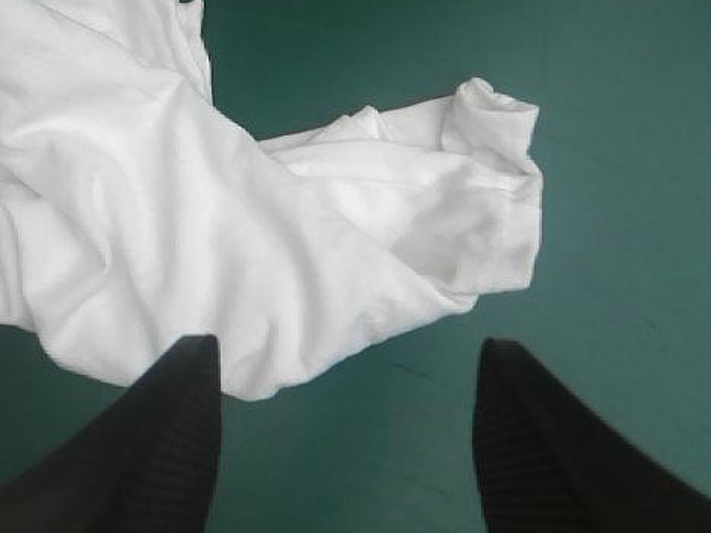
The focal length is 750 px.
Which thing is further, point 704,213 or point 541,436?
point 704,213

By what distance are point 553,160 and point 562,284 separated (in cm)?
5.5

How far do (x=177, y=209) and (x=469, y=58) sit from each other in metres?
0.146

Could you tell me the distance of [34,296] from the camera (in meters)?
0.319

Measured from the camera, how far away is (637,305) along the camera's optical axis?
336 mm

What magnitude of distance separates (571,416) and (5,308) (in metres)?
0.288

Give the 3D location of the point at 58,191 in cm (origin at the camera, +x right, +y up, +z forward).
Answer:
(-12.2, 3.1, 30.6)

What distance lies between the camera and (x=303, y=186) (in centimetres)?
31.3

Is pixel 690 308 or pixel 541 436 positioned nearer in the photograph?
pixel 541 436

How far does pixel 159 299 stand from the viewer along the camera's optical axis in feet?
1.048

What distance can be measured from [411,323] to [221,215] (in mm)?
92

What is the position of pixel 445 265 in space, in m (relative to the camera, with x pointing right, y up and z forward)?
(0.037, 0.000, 0.311)

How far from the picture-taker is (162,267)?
1.066ft

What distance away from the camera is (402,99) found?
33.4 centimetres

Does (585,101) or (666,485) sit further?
(585,101)

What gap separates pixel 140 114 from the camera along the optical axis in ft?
1.012

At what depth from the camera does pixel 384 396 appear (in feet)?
1.095

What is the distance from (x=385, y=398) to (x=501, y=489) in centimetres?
22.7

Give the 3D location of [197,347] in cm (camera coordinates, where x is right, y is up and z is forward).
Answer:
(-2.3, -1.2, 11.3)

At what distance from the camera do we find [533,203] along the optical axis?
31.2cm

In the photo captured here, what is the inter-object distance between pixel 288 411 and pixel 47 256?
124 mm
